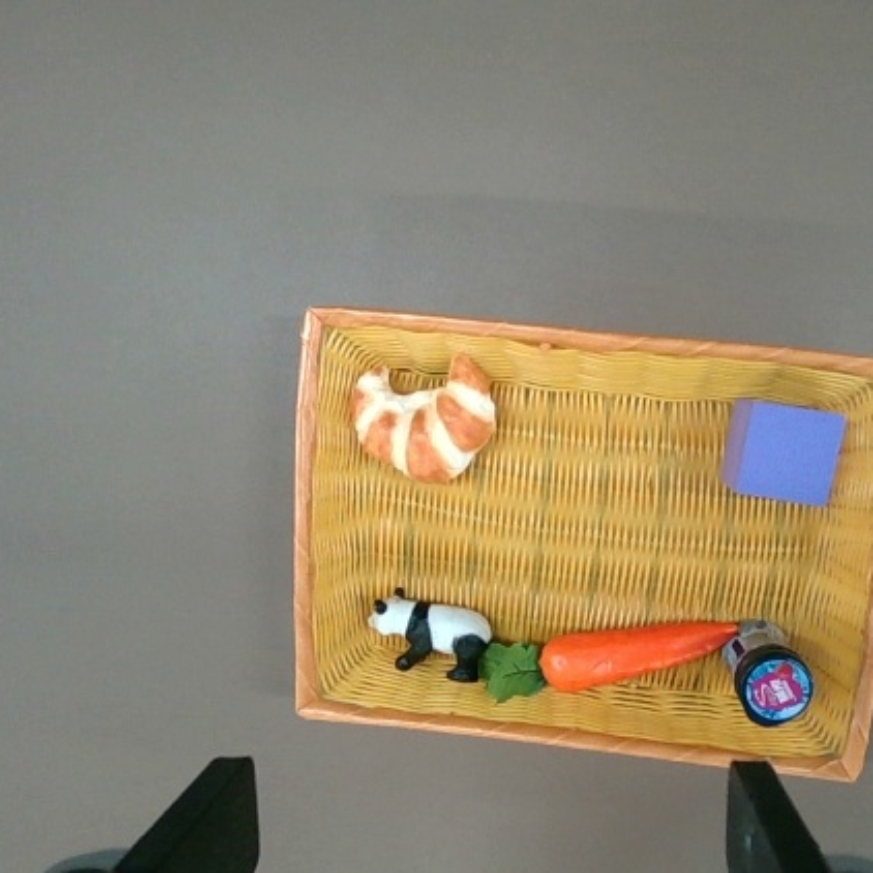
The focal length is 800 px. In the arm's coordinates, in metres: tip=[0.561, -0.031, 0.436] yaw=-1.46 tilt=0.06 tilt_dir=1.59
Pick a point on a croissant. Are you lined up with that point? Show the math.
Croissant: at (427, 433)
Spot straight below the gripper: (566, 541)
Error right in the picture ≈ -0.093 m
Error up in the picture ≈ 0.081 m
Picture right, in the arm's axes = (cos(yaw), sin(yaw)) = (cos(-1.46), sin(-1.46)) = (0.111, -0.994)
Picture up, in the arm's axes = (-sin(yaw), cos(yaw)) = (0.994, 0.111)
Move = error right · picture right + error up · picture up = -0.093 · (0.111, -0.994) + 0.081 · (0.994, 0.111) = (0.070, 0.101) m
Target = tip + move = (0.561, -0.031) + (0.070, 0.101) = (0.631, 0.070) m
Distance to move = √(0.070² + 0.101²) = 0.123 m
Lined up (within 0.02 m)? 0.123 ≥ 0.02, so no
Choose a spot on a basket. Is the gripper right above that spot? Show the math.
Basket: at (592, 518)
Spot straight below the gripper: (566, 541)
Error right in the picture ≈ 0.019 m
Error up in the picture ≈ 0.017 m
Picture right, in the arm's axes = (cos(yaw), sin(yaw)) = (cos(-1.46), sin(-1.46)) = (0.111, -0.994)
Picture up, in the arm's axes = (-sin(yaw), cos(yaw)) = (0.994, 0.111)
Move = error right · picture right + error up · picture up = 0.019 · (0.111, -0.994) + 0.017 · (0.994, 0.111) = (0.019, -0.017) m
Target = tip + move = (0.561, -0.031) + (0.019, -0.017) = (0.580, -0.048) m
Distance to move = √(0.019² + (-0.017)²) = 0.025 m
Lined up (within 0.02 m)? 0.025 ≥ 0.02, so no
